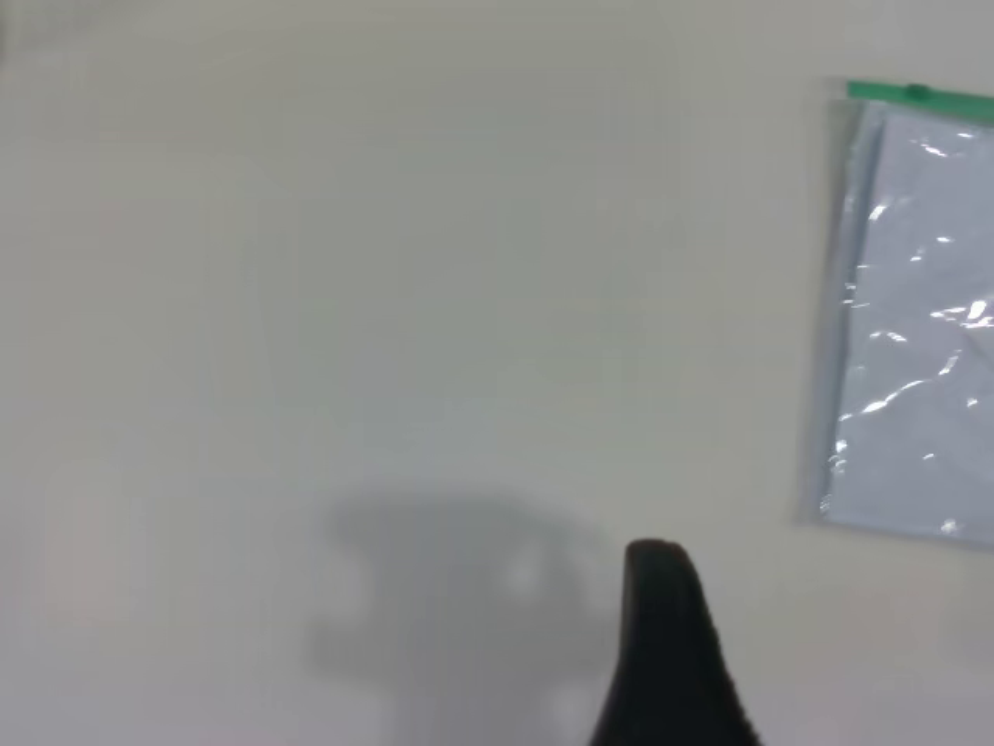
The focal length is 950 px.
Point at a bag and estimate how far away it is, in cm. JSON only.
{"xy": [917, 311], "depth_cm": 51.1}
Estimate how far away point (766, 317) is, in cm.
51.3
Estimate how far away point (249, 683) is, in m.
0.48
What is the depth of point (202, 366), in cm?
51.0
